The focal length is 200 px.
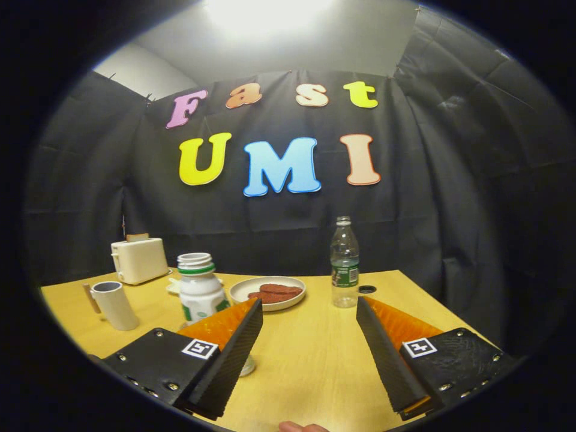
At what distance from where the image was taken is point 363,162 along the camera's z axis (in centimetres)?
83.8

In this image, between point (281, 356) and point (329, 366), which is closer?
point (329, 366)

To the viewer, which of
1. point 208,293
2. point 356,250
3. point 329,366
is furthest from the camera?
point 356,250

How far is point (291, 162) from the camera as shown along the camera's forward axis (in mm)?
890

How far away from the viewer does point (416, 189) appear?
73.9cm

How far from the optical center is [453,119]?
0.52m

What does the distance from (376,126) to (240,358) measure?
1090mm

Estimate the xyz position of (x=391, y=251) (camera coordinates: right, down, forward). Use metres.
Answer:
(0.462, 0.183, 0.783)

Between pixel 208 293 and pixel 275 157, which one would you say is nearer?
pixel 208 293

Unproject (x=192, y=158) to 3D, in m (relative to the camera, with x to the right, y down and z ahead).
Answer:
(-0.564, -0.384, 1.004)

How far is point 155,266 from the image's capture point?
629 mm

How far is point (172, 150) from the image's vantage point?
1.04 meters

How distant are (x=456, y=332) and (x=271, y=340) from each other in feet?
1.01

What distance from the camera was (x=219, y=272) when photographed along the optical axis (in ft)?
3.02

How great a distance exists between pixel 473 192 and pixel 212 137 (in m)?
1.31

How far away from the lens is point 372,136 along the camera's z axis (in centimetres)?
84.0

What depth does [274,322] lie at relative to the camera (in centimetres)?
34.5

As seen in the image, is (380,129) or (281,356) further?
(380,129)

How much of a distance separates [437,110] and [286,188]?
2.862ft

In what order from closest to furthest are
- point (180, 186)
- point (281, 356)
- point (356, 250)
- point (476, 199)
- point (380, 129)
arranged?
point (281, 356) < point (356, 250) < point (476, 199) < point (380, 129) < point (180, 186)

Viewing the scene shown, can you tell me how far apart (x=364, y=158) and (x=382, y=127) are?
24.3 cm

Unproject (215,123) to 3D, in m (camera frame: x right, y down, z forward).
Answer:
(-0.449, -0.631, 1.000)

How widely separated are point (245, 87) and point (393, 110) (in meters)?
0.92
